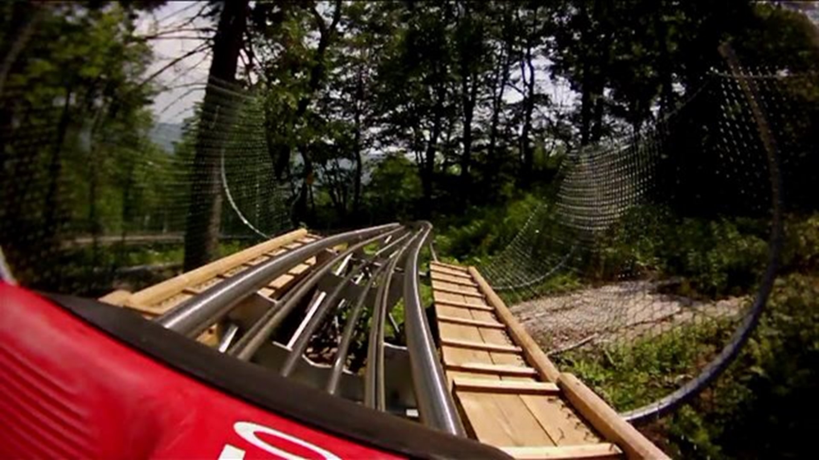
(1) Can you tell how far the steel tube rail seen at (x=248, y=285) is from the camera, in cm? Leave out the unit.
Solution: 347.1
